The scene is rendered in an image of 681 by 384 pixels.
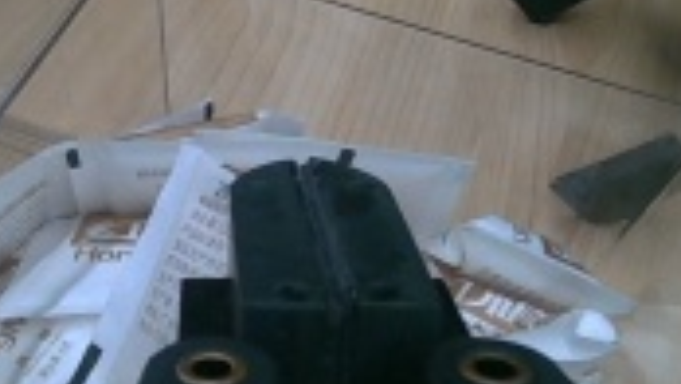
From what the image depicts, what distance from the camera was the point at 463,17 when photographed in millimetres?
351

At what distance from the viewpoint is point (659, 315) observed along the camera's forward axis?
195 millimetres

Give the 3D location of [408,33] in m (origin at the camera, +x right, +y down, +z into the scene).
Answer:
(0.015, -0.036, 0.194)

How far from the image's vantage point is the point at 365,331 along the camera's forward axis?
0.081 meters

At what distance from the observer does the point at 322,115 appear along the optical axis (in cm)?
22.4

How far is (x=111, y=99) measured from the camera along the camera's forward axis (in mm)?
214

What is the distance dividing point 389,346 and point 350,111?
14.2 centimetres

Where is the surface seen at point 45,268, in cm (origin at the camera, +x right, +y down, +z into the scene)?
(-7.2, 1.9, 19.9)

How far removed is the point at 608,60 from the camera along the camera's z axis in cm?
34.5

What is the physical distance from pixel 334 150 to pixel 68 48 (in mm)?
67

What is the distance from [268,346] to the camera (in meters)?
0.081

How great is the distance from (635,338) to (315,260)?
0.132m

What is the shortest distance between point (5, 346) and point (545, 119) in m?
0.134

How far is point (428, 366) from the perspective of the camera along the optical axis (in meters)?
0.075

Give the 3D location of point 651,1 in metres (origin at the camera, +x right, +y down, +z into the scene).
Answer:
(0.125, -0.078, 0.368)

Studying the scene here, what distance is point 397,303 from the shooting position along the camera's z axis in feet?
0.267

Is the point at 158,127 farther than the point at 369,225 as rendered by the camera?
Yes

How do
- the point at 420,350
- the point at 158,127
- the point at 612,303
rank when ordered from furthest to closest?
the point at 158,127 → the point at 612,303 → the point at 420,350

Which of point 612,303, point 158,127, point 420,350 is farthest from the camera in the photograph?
point 158,127

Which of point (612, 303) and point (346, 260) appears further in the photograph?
point (612, 303)

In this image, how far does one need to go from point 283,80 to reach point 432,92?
3.8 cm
